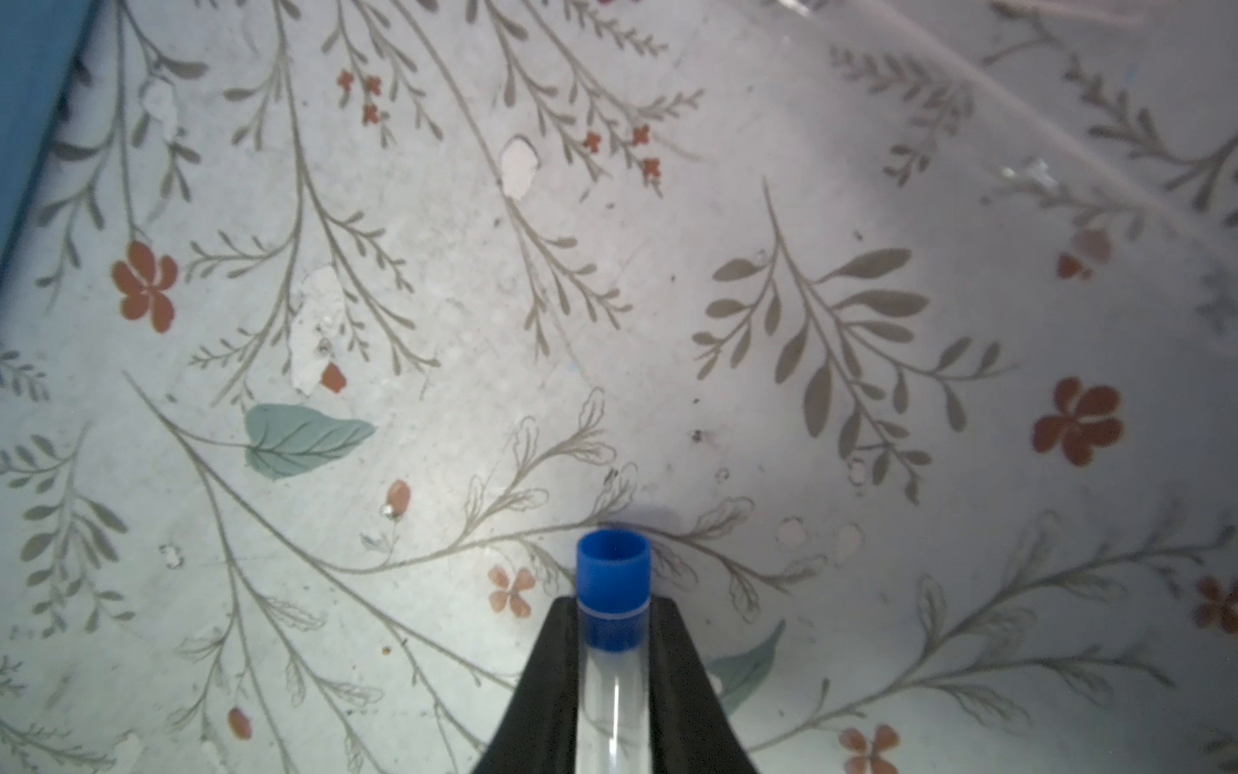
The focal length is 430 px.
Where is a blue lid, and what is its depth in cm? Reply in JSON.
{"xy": [612, 552], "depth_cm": 8.9}
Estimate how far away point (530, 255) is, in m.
0.094
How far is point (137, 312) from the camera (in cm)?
10.3
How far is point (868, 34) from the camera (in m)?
0.085
